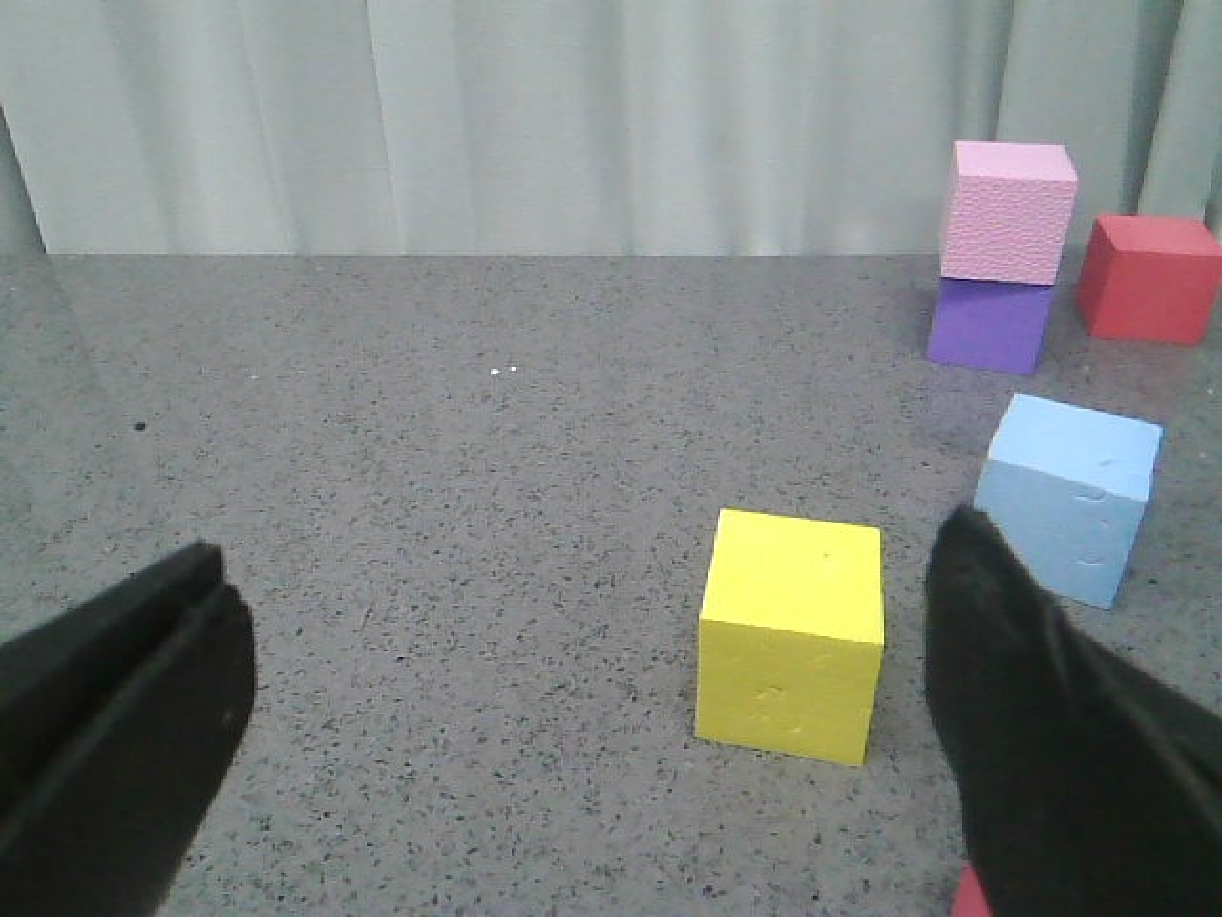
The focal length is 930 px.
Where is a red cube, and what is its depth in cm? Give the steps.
Pixel: (1152, 272)
Endpoints: (1145, 338), (1154, 216)
Span in pixels = sqrt((1154 - 1145)^2 + (338 - 216)^2) = 122 px
True span ≈ 7.6 cm
Distance from the camera = focal length * true span / span in pixels = 930 * 7.6 / 122 = 57.9 cm
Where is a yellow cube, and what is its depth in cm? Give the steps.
Pixel: (791, 616)
Endpoints: (776, 750), (805, 521)
Span in pixels = sqrt((805 - 776)^2 + (750 - 521)^2) = 231 px
True span ≈ 8.3 cm
Distance from the camera = focal length * true span / span in pixels = 930 * 8.3 / 231 = 33.4 cm
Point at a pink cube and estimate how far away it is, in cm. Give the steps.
Pixel: (1012, 195)
Endpoints: (1004, 279), (1014, 144)
Span in pixels = sqrt((1014 - 1004)^2 + (279 - 144)^2) = 135 px
True span ≈ 7.7 cm
Distance from the camera = focal length * true span / span in pixels = 930 * 7.7 / 135 = 53.0 cm
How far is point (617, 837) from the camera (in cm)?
31.4
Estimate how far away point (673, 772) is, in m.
0.335
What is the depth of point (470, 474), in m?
0.490
